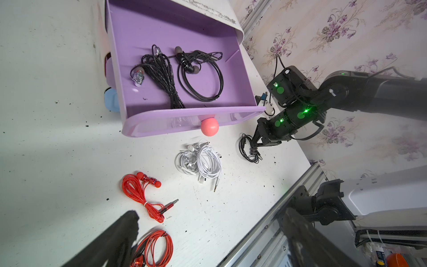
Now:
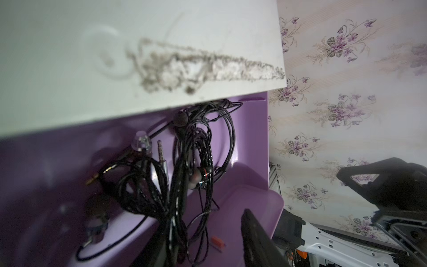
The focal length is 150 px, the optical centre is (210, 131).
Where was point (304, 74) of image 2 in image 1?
[313, 64]
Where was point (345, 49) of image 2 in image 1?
[341, 30]
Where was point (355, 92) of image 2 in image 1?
[370, 59]
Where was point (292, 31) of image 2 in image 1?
[289, 38]
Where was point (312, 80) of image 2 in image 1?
[322, 66]
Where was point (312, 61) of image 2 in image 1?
[315, 52]
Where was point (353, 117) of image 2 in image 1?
hidden
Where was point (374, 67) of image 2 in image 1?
[377, 31]
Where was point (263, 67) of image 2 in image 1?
[213, 9]
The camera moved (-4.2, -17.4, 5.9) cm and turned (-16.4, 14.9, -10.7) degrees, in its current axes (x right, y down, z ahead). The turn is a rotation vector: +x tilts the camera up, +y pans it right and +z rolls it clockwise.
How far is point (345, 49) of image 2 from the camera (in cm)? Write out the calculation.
Same point in image 1: (341, 30)
Lens distortion: small, but non-square pixels can throw off triangulation
Depth ≈ 51.1 cm
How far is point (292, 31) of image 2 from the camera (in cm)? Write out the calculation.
Same point in image 1: (289, 38)
Lens distortion: small, but non-square pixels can throw off triangulation
Depth ≈ 58.6 cm
